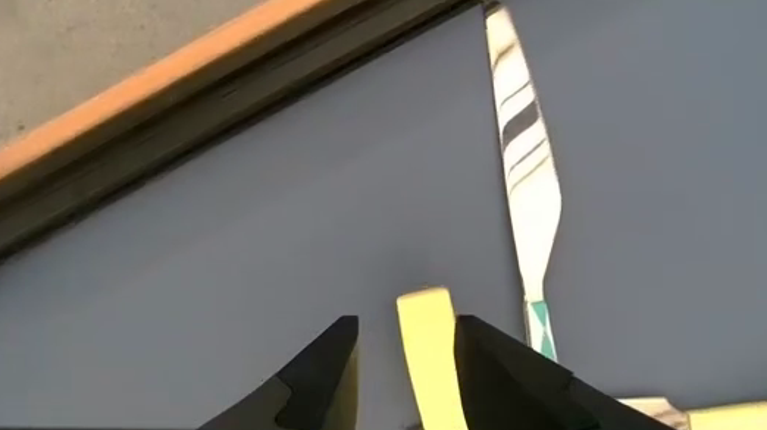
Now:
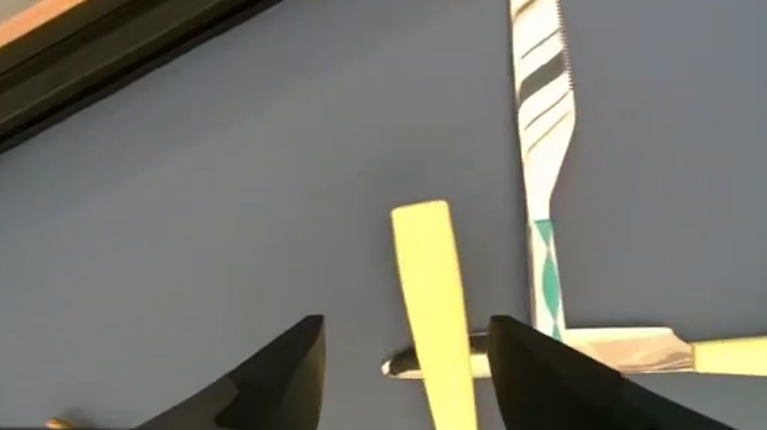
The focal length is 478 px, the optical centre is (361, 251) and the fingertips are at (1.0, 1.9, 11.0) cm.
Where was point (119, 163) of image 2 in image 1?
[134, 260]
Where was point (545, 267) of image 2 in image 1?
[543, 346]
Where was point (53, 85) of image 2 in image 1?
[74, 197]
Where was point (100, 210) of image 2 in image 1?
[116, 305]
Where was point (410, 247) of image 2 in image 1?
[413, 327]
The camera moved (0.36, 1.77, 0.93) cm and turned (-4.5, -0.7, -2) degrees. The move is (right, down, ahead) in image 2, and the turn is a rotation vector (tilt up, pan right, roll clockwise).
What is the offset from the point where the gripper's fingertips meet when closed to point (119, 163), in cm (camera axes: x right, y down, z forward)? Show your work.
Match in image 1: (134, 260)
Lens distortion: small
With the camera's turn undone = (134, 260) rotated by (4.5, 0.7, 2) degrees = (141, 215)
Parallax in y = 215 - 163 = 52 px
Pixels from centre = 215 - 251 = -36 px
Depth = (focal length · move down - pixels from centre · move ahead) / parallax = (478 · 1.77 - (-36) · 0.93) / 52 = (846.06 - (-33.48)) / 52 = 879.54 / 52 = 16.9 cm
Right of the camera = (x - centre x) · depth / focal length = (119 - 361) · 16.9 / 478 = -8.6 cm
Down from the camera = (y - centre y) · depth / focal length = (163 - 251) · 16.9 / 478 = -3.1 cm
Offset = (right, down, depth) - fingertips = (-8.6, -3.1, 16.9) - (1.0, 1.9, 11.0) = (-9.6, -5.0, 5.9) cm
Between the fingers? no
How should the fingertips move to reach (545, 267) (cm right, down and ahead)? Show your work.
Match in image 1: (543, 346)
Lens distortion: small
With the camera's turn undone = (543, 346) rotated by (4.5, 0.7, 2) degrees = (545, 314)
Parallax in y = 314 - 267 = 47 px
Pixels from centre = 314 - 251 = 63 px
Depth = (focal length · move down - pixels from centre · move ahead) / parallax = (478 · 1.77 - 63 · 0.93) / 47 = (846.06 - 58.59) / 47 = 787.47 / 47 = 16.8 cm
Right of the camera = (x - centre x) · depth / focal length = (545 - 361) · 16.8 / 478 = 6.5 cm
Down from the camera = (y - centre y) · depth / focal length = (267 - 251) · 16.8 / 478 = 0.6 cm
Offset = (right, down, depth) - fingertips = (6.5, 0.6, 16.8) - (1.0, 1.9, 11.0) = (5.5, -1.3, 5.8) cm
Between the fingers? no
